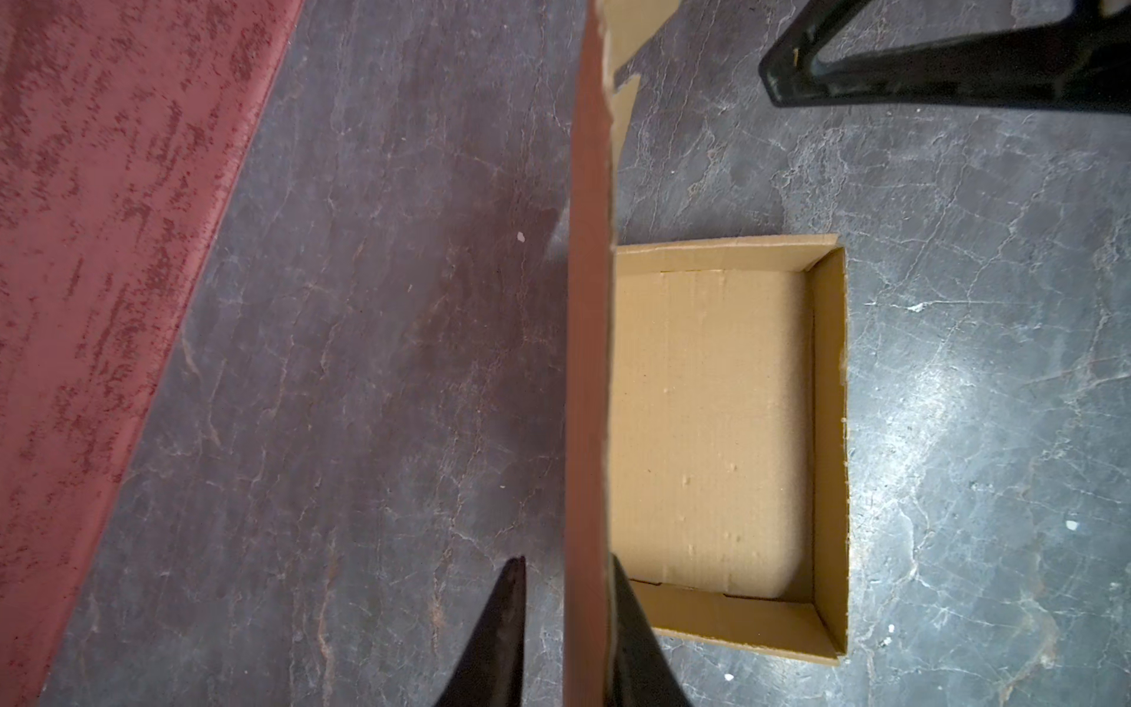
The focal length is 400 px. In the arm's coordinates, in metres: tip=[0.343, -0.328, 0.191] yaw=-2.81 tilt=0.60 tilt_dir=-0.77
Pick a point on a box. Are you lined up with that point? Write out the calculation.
Box: at (708, 479)
Spot straight below the gripper: (634, 449)
Error right in the picture: about 0.045 m
Error up in the picture: about -0.016 m
Picture right, in the arm's axes = (cos(yaw), sin(yaw)) = (cos(-2.81), sin(-2.81)) = (-0.946, -0.326)
Picture up, in the arm's axes = (-sin(yaw), cos(yaw)) = (0.326, -0.946)
Move = error right * picture right + error up * picture up = 0.045 * (-0.946, -0.326) + (-0.016) * (0.326, -0.946) = (-0.048, 0.000) m
New position = tip + move = (0.343, -0.328) + (-0.048, 0.000) = (0.295, -0.328) m
Distance to move = sqrt((-0.048)^2 + 0.000^2) = 0.048 m
Lined up (within 0.02 m)? 0.048 >= 0.02, so no
